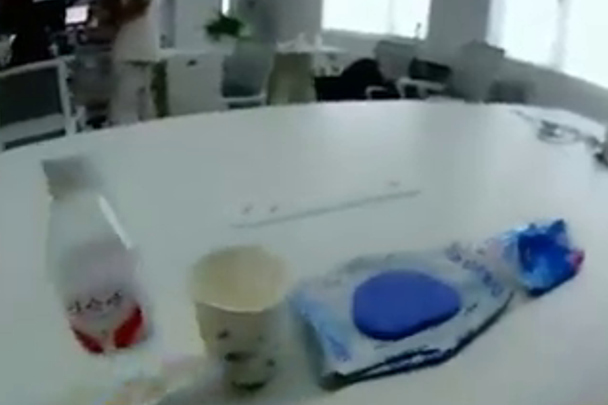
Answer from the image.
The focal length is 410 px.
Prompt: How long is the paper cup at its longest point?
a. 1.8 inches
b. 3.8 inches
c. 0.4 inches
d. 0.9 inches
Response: b. 3.8 inches

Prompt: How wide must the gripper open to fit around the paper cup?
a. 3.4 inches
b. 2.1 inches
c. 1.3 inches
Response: b. 2.1 inches

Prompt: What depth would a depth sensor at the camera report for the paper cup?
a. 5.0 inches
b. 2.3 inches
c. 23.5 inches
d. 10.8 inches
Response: d. 10.8 inches

